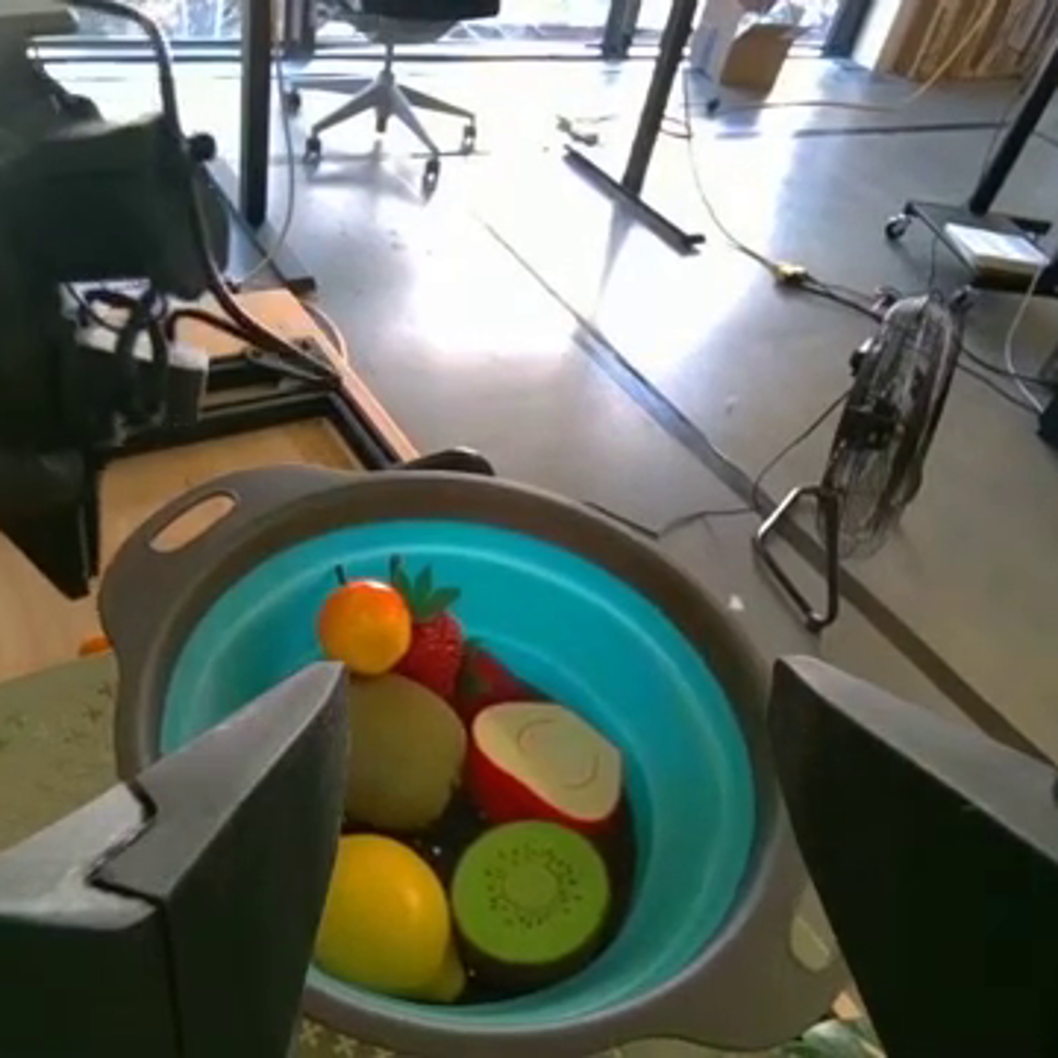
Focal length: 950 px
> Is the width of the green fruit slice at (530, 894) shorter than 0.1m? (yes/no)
yes
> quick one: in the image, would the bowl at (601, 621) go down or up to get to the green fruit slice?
down
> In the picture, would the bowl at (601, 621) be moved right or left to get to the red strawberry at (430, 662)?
left
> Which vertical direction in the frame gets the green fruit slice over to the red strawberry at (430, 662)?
up
